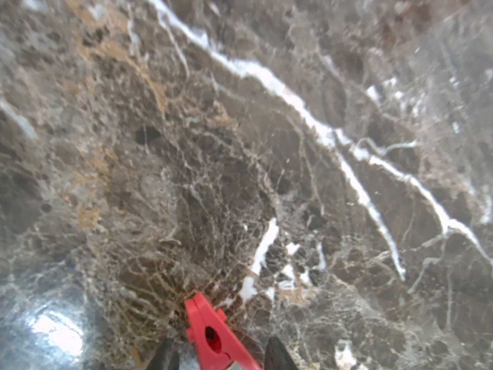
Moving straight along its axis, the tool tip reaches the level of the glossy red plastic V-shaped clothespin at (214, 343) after 0.6 centimetres.
